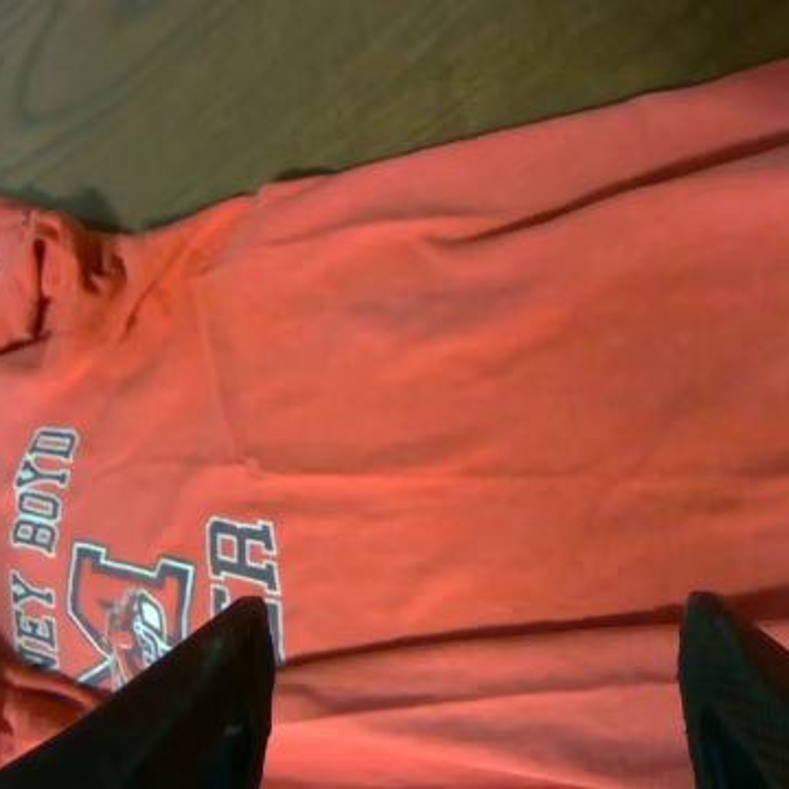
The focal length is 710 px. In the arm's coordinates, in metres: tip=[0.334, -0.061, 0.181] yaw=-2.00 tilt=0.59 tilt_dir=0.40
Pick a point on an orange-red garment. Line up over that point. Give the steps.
Orange-red garment: pixel (700, 338)
Where the gripper would land: (698, 464)
Offset right in the image ≈ -0.001 m
Offset up in the image ≈ 0.047 m
Image right, in the arm's axes = (cos(yaw), sin(yaw)) = (cos(-2.00), sin(-2.00)) = (-0.416, -0.909)
Image up, in the arm's axes = (-sin(yaw), cos(yaw)) = (0.909, -0.416)
Move = offset right × image right + offset up × image up = -0.001 × (-0.416, -0.909) + 0.047 × (0.909, -0.416) = (0.043, -0.019) m
Goal = tip + move = (0.334, -0.061) + (0.043, -0.019) = (0.377, -0.080) m
Distance to move = √(0.043² + (-0.019)²) = 0.047 m
Lined up before the move (within 0.02 m)? 0.047 ≥ 0.02, so no
